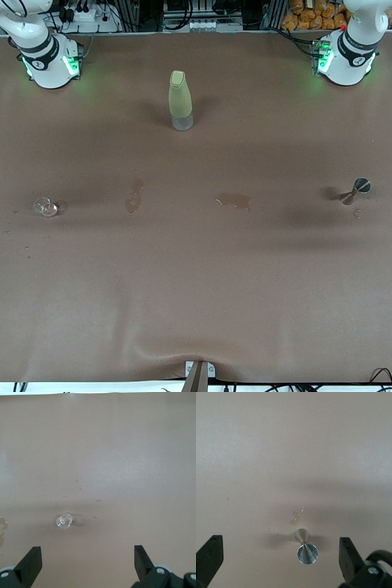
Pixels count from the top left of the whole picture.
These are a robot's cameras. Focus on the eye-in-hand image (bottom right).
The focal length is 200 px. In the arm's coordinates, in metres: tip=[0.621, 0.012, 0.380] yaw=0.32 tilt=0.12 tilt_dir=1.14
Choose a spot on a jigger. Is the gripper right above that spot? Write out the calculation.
Jigger: at (307, 551)
Going straight down, the gripper lands at: (278, 494)
Offset right in the picture ≈ 0.066 m
Offset up in the picture ≈ -0.125 m
Picture right, in the arm's axes = (cos(yaw), sin(yaw)) = (cos(0.32), sin(0.32)) = (0.949, 0.315)
Picture up, in the arm's axes = (-sin(yaw), cos(yaw)) = (-0.315, 0.949)
Move = offset right · picture right + offset up · picture up = 0.066 · (0.949, 0.315) + (-0.125) · (-0.315, 0.949) = (0.102, -0.098) m
Target = tip + move = (0.621, 0.012) + (0.102, -0.098) = (0.723, -0.086) m
Length of the move = √(0.102² + (-0.098)²) = 0.141 m
Lined up (within 0.02 m)? 0.141 ≥ 0.02, so no
